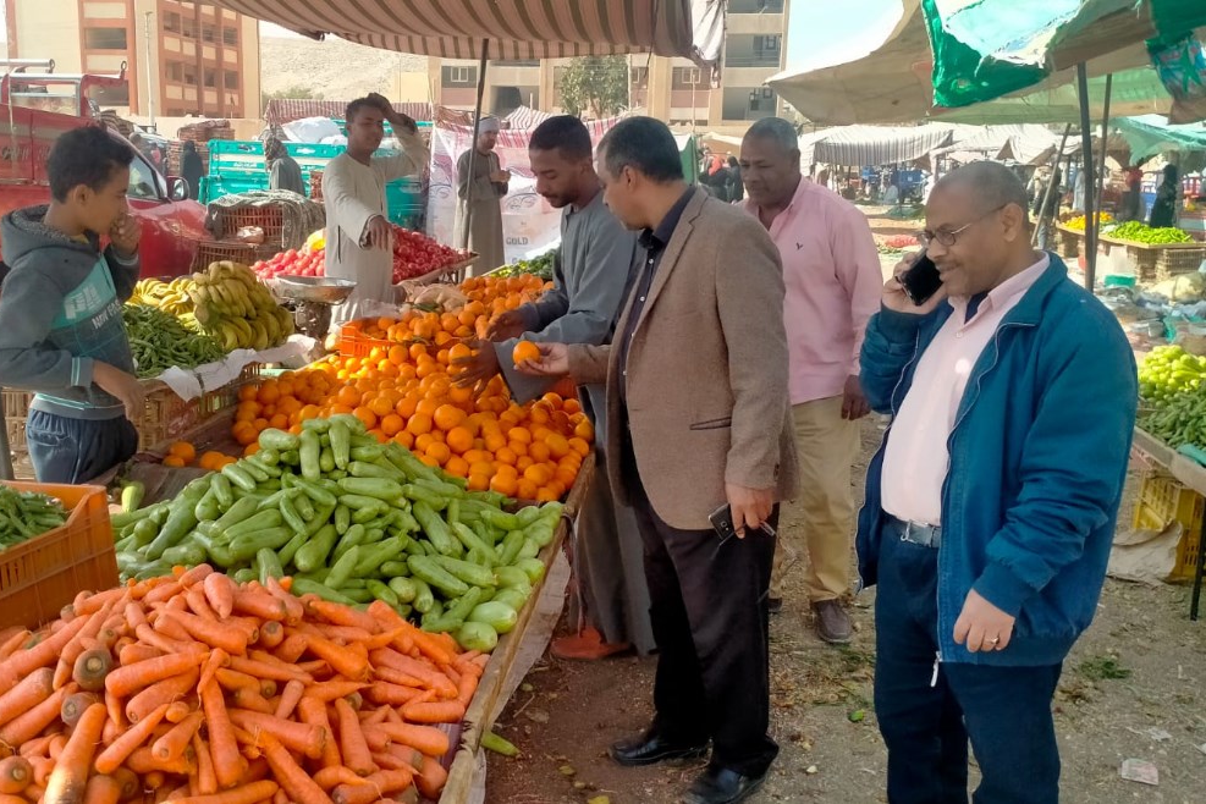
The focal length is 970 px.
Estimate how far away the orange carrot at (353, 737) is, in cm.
226.6
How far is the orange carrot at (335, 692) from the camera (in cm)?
238.7
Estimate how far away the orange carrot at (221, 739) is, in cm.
209.4
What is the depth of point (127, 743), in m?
2.020
